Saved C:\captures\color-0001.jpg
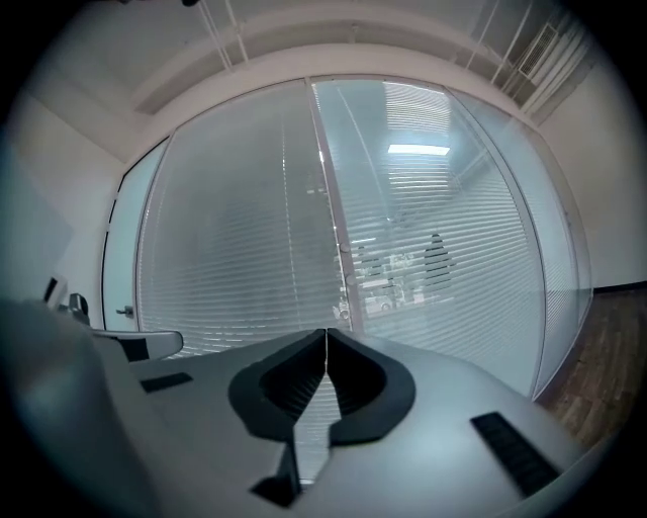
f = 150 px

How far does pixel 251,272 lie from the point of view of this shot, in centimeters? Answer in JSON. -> {"result_cm": 49.7}
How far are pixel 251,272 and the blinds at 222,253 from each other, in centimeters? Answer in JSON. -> {"result_cm": 15.1}
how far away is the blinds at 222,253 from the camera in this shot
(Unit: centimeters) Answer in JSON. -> {"result_cm": 51.9}
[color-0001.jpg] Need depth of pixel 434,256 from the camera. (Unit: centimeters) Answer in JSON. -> {"result_cm": 45.6}
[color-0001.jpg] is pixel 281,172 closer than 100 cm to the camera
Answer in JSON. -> {"result": true}
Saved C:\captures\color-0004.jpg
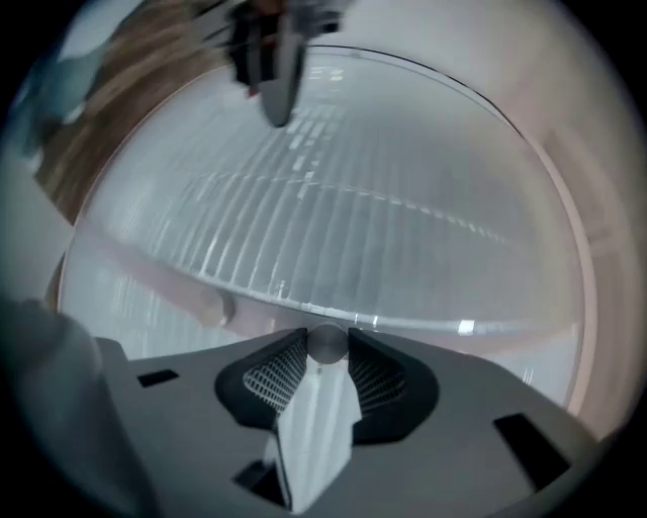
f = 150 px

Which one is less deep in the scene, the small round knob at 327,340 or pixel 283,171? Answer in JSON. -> {"result": "small round knob at 327,340"}
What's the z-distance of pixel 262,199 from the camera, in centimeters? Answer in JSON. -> {"result_cm": 18.8}
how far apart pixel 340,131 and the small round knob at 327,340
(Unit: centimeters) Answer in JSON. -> {"result_cm": 31.3}
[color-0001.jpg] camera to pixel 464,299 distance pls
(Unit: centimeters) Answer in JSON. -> {"result_cm": 41.1}
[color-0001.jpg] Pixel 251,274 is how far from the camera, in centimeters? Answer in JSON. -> {"result_cm": 49.5}
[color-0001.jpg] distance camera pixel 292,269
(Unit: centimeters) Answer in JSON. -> {"result_cm": 49.0}
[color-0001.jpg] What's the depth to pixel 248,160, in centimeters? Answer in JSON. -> {"result_cm": 60.7}
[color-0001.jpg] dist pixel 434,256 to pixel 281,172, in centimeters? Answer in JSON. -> {"result_cm": 66.2}
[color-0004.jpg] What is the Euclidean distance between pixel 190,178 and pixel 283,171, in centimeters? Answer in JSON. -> {"result_cm": 18.3}
